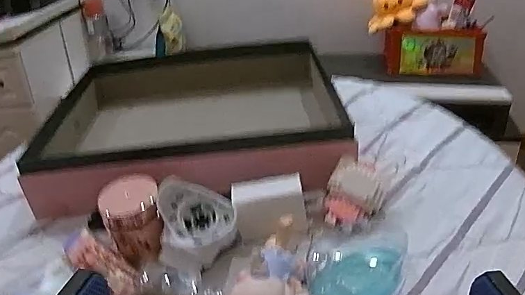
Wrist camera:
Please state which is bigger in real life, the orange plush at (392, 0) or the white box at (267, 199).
The orange plush
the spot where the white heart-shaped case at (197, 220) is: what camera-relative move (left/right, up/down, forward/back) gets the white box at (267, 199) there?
Left by 4.7 centimetres, down by 1.4 centimetres, back by 0.8 centimetres
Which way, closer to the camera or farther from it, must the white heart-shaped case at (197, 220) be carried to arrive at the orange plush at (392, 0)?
Farther
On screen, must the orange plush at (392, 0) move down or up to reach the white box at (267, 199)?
Down
